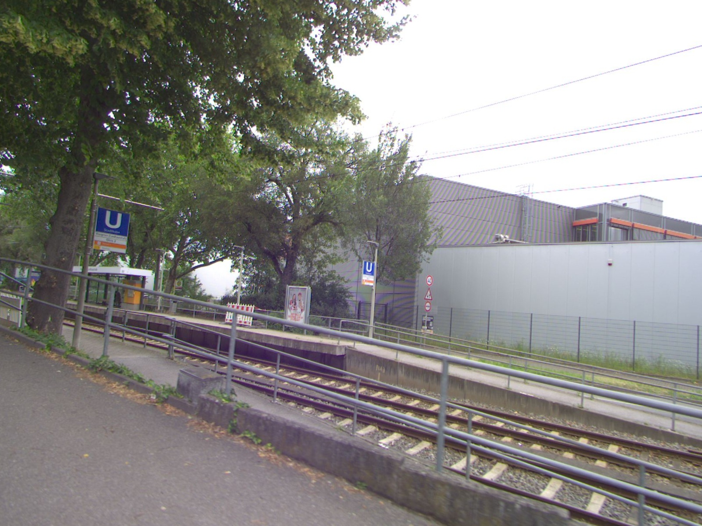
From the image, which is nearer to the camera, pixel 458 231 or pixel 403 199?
pixel 403 199

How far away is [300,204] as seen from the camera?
30102 millimetres

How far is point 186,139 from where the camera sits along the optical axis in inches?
267

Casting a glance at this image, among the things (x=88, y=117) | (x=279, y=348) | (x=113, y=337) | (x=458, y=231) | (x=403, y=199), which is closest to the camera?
(x=88, y=117)

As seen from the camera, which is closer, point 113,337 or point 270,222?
point 113,337

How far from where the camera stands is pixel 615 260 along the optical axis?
83.4 ft

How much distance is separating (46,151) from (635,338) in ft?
91.3

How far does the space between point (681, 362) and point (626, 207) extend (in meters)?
20.1

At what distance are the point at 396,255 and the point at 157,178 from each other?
74.9ft

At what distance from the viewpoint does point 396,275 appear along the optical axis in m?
25.4

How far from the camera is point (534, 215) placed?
3868 cm

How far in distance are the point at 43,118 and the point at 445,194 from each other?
98.9 ft

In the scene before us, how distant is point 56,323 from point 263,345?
1338 centimetres

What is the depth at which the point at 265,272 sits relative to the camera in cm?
4257

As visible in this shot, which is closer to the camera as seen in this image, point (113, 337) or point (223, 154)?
point (223, 154)

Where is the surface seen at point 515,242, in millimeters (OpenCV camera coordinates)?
(11942, -1420, 31493)

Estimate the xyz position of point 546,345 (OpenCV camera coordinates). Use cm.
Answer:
(1236, 505, 2723)

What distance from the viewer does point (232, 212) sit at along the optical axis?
29.3m

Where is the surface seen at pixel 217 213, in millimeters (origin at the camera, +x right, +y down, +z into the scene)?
(-9271, -3327, 30283)

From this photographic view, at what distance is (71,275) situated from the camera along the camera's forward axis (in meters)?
5.35

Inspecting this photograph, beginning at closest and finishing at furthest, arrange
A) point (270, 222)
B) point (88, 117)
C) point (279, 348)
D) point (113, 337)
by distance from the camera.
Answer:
1. point (88, 117)
2. point (279, 348)
3. point (113, 337)
4. point (270, 222)

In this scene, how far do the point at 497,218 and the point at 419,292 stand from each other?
9991mm

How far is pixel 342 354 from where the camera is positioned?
15819mm
